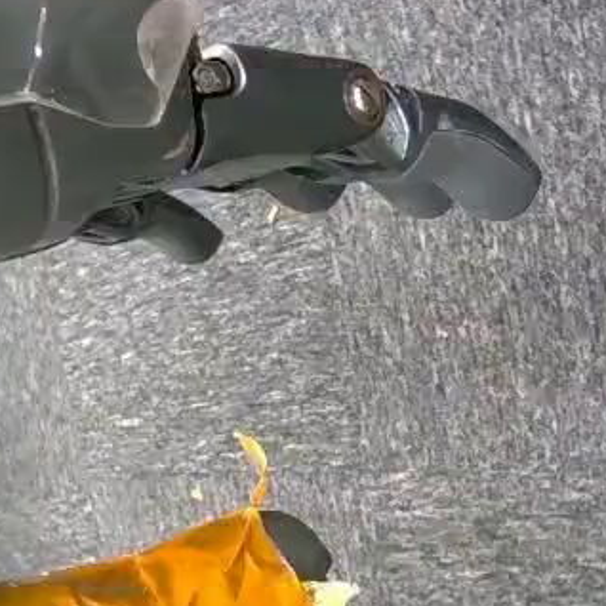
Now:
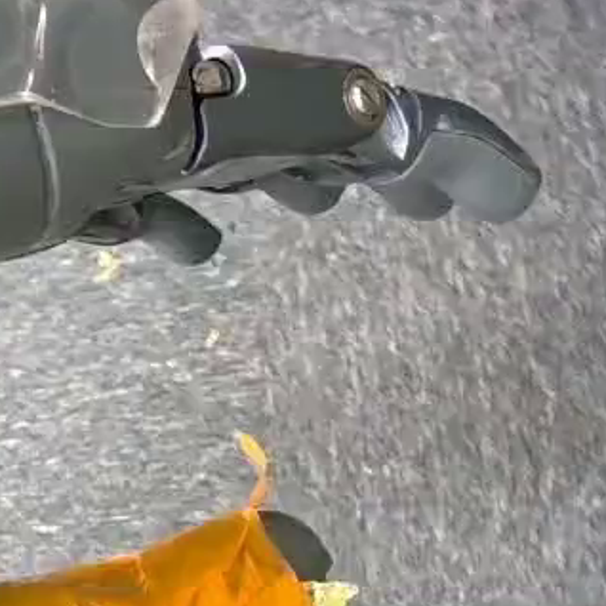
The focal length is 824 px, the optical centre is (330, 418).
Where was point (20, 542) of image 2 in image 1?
[105, 438]
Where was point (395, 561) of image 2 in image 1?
[476, 423]
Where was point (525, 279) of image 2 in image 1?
[599, 108]
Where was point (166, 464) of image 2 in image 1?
[238, 346]
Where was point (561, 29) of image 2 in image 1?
out of view
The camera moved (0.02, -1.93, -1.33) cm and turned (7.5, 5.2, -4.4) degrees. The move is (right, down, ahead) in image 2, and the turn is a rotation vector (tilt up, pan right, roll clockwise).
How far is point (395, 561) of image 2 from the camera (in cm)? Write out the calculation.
Same point in image 1: (476, 423)
Lens distortion: small
Without the rotation = (476, 423) rotated by (-7.5, -5.2, 4.4) degrees = (396, 539)
Shift in y = 539 - 561 = -22 px
Pixels from centre = 539 - 418 = 121 px
Depth = (focal length × move down - pixels from centre × move ahead) / shift = (824 × (-1.93) - 121 × (-1.33)) / (-22) = (-1590.32 - (-160.93)) / (-22) = -1429.39 / (-22) = 65.0 cm
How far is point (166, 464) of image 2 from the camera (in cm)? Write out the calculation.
Same point in image 1: (238, 346)
Lens distortion: small
Without the rotation = (238, 346) rotated by (-7.5, -5.2, 4.4) degrees = (163, 444)
Shift in y = 444 - 464 = -20 px
Pixels from centre = 444 - 418 = 26 px
Depth = (focal length × move down - pixels from centre × move ahead) / shift = (824 × (-1.93) - 26 × (-1.33)) / (-20) = (-1590.32 - (-34.58)) / (-20) = -1555.74 / (-20) = 77.8 cm
